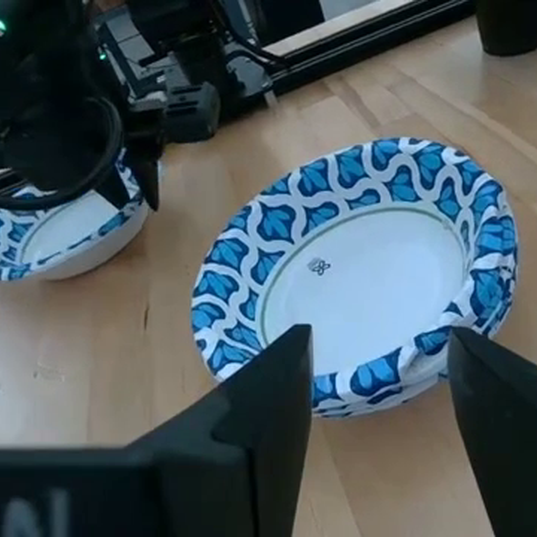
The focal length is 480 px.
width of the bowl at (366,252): 175 mm
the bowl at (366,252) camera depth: 324 mm
